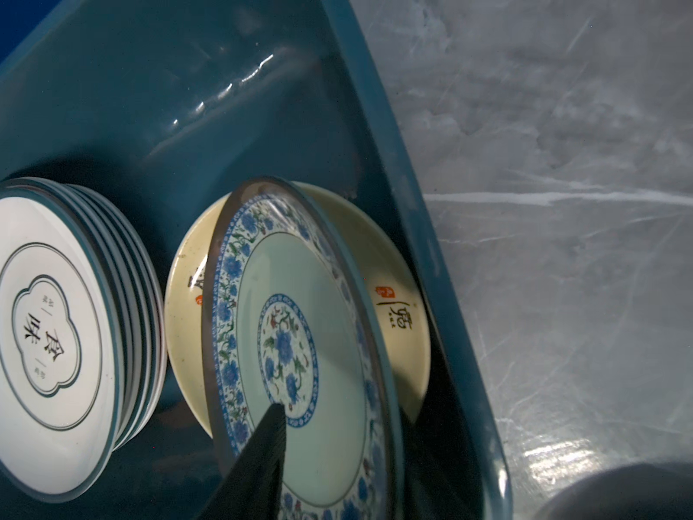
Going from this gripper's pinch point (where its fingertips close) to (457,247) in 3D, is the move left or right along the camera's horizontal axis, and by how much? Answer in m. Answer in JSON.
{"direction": "right", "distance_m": 0.062}

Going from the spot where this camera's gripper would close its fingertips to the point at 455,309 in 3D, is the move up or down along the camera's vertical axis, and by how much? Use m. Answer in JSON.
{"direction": "up", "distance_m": 0.035}

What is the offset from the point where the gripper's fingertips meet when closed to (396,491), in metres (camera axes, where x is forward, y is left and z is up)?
(-0.025, -0.017, -0.003)

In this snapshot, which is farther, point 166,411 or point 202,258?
point 166,411

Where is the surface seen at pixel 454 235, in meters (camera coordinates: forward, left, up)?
(0.153, -0.055, 0.012)

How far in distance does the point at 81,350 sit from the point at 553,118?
0.936 ft

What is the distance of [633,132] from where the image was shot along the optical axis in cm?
13.0

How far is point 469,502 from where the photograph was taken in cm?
9.5

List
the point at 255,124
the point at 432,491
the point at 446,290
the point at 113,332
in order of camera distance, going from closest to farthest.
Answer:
1. the point at 432,491
2. the point at 446,290
3. the point at 113,332
4. the point at 255,124

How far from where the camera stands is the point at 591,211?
0.449 feet

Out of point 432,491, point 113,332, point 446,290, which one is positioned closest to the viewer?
point 432,491

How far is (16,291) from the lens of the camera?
0.631 ft

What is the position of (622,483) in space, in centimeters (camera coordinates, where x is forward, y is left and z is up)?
(14.4, -12.8, -9.7)

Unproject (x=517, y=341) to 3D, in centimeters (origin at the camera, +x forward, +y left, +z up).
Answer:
(15.0, -8.5, -3.8)

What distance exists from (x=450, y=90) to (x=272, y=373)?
15.6cm

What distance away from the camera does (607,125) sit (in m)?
0.13

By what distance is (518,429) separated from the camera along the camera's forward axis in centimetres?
15.4

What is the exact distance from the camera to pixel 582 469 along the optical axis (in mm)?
148

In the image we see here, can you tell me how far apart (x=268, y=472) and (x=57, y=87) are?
194mm

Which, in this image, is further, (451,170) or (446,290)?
(451,170)

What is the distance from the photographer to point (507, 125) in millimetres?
142

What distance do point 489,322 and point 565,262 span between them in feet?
0.14

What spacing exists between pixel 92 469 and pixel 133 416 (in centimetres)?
2.8

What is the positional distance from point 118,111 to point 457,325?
0.684ft

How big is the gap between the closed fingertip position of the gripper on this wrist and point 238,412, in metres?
0.08

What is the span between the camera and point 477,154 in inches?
5.76

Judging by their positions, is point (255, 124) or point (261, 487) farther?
point (255, 124)
